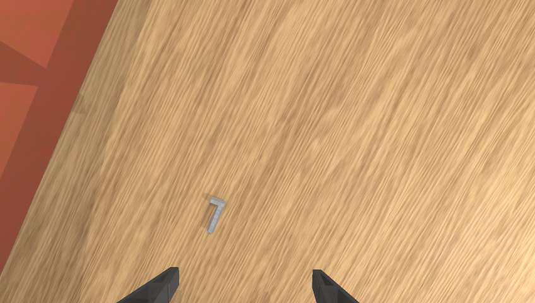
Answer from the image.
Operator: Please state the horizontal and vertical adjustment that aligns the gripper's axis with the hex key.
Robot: Left 1.6in, up 0.0in
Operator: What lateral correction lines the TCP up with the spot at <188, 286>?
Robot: Left 2.9in
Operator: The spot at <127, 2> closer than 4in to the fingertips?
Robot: No
